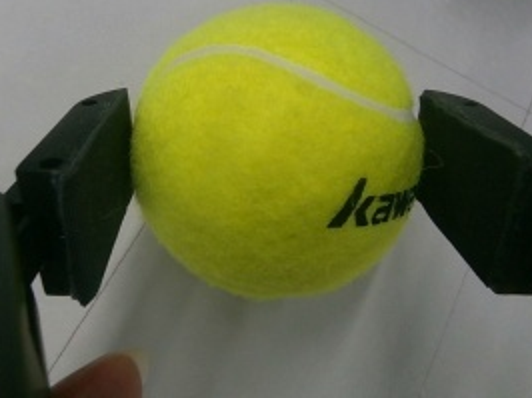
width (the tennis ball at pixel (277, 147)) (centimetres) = 5.6
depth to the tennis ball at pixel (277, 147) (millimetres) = 69
